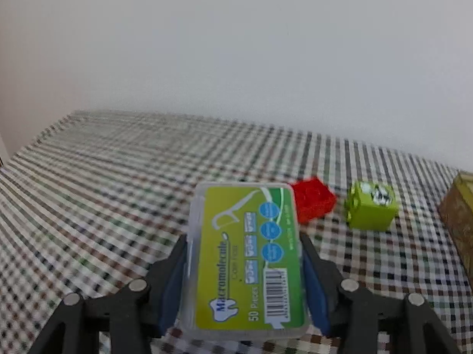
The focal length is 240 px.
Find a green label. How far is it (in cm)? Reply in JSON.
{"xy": [249, 281], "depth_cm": 9.3}
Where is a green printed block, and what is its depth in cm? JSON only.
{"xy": [370, 205], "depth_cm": 20.8}
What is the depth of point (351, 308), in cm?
6.4
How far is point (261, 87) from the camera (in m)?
0.362
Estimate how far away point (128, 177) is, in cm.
27.4
